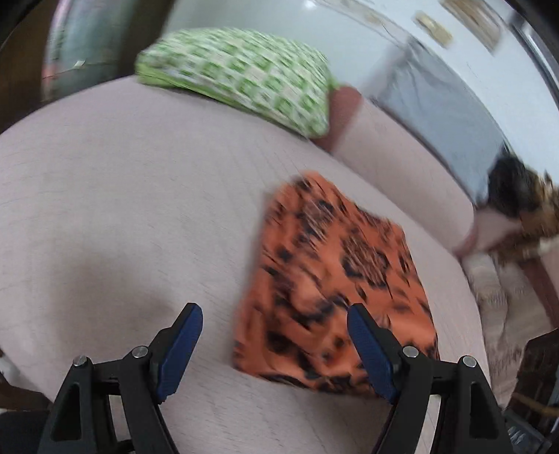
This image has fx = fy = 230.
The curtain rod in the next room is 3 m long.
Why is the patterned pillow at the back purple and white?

The patterned pillow at the back is green and white, not purple and white.

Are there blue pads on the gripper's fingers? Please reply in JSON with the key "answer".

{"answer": "yes"}

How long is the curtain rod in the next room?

3 m

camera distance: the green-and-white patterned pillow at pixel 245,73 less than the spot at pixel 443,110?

yes

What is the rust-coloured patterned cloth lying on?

The pale, pinkish-grey covered surface

